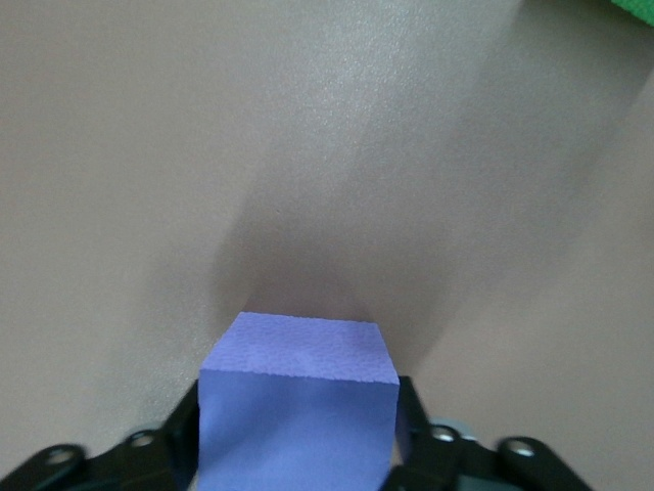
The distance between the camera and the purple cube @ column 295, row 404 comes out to 115 mm.
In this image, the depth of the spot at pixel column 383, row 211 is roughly 169 mm.
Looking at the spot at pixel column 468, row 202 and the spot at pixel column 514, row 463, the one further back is the spot at pixel column 468, row 202.
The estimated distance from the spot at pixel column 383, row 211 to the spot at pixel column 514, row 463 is 103 mm.
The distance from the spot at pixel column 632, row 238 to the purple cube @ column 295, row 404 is 161 mm.
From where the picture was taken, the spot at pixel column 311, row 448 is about 117 mm away.
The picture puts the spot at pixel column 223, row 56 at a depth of 161 mm.
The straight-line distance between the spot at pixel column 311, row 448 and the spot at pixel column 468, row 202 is 115 mm.
